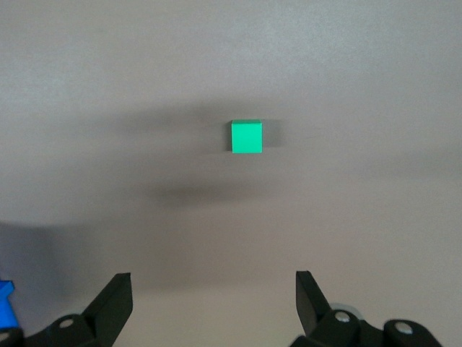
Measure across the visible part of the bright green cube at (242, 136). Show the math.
Physical size: about 3.6 cm
Endpoints: (232, 136), (262, 136)
Apparent size = 262 - 232 = 30 px
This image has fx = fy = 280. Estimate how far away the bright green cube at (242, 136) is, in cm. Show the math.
Depth = focal length * physical size / apparent size = 280 * 3.6 / 30 = 33.6 cm
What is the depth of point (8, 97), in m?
0.356
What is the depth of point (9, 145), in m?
0.378
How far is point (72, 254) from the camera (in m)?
0.434
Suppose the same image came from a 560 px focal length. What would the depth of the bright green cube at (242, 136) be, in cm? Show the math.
Depth = focal length * physical size / apparent size = 560 * 3.6 / 30 = 67.2 cm
